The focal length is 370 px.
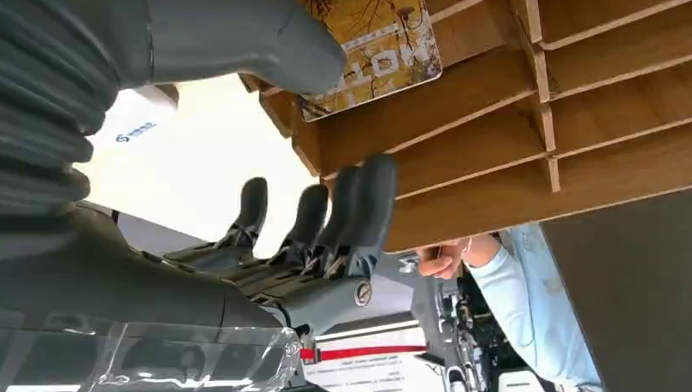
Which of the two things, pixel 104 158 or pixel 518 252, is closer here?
pixel 104 158

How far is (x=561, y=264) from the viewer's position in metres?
0.246

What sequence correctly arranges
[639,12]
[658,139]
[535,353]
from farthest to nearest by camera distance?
[535,353], [658,139], [639,12]

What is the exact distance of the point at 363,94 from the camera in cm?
13.3

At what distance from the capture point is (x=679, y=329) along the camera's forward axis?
0.650 feet

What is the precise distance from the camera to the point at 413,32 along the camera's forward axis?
0.129 m

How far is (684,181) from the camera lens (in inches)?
6.29

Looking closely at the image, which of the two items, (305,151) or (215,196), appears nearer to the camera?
(305,151)

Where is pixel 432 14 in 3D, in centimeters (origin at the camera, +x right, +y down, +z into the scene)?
(3.1, -6.5, 13.2)

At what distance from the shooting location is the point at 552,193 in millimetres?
177

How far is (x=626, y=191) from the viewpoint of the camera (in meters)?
0.167

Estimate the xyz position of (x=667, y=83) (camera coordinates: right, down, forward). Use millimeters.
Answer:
(129, -45, 150)

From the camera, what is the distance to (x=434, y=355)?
3.145 meters

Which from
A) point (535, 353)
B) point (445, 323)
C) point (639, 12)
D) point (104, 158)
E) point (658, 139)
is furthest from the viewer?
point (445, 323)

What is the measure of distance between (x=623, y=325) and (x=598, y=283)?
0.091 feet

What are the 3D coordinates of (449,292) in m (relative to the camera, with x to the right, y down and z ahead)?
(0.588, 0.549, 2.107)

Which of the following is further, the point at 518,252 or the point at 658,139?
the point at 518,252

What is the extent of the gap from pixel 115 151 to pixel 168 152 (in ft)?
0.138

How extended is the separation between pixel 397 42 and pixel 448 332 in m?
2.106

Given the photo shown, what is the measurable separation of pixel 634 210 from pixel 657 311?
71mm

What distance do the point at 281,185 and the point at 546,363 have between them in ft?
2.288

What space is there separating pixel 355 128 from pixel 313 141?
2.1 centimetres

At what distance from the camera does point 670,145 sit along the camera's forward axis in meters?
0.166
